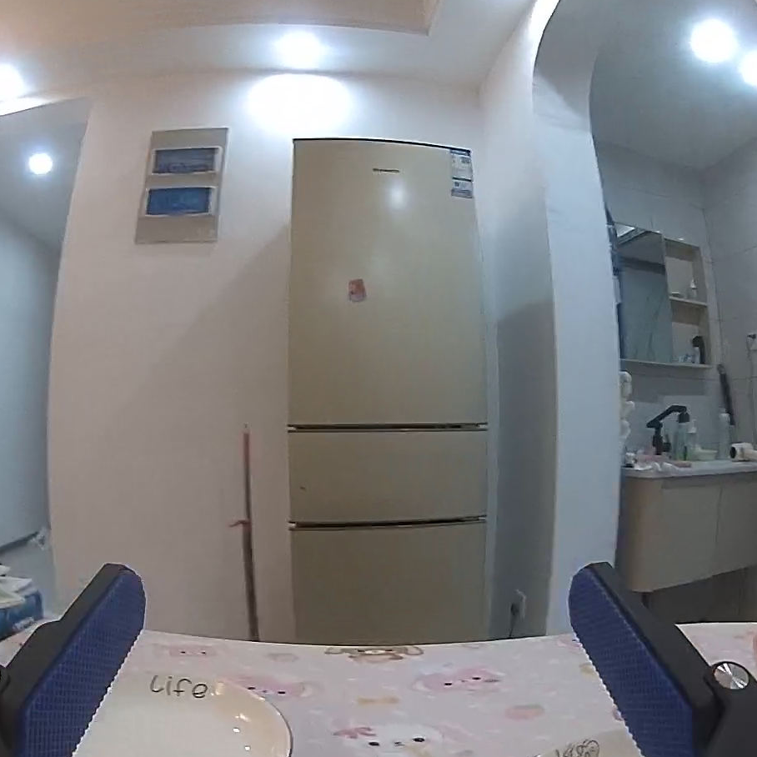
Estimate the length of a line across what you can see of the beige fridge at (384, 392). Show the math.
Actual size ≈ 51.8 cm
Endpoints: (289, 392), (486, 392)
Size in pixels = 486 - 289 = 197 px
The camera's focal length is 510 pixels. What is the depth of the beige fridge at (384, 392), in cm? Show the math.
Distance = focal length · actual size / size in pixels = 510 · 51.8 / 197 = 134.1 cm
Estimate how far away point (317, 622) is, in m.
1.267
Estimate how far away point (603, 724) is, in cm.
31.3
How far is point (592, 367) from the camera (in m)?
1.459
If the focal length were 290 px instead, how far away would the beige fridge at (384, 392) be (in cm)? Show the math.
Distance = focal length · actual size / size in pixels = 290 · 51.8 / 197 = 76.3 cm
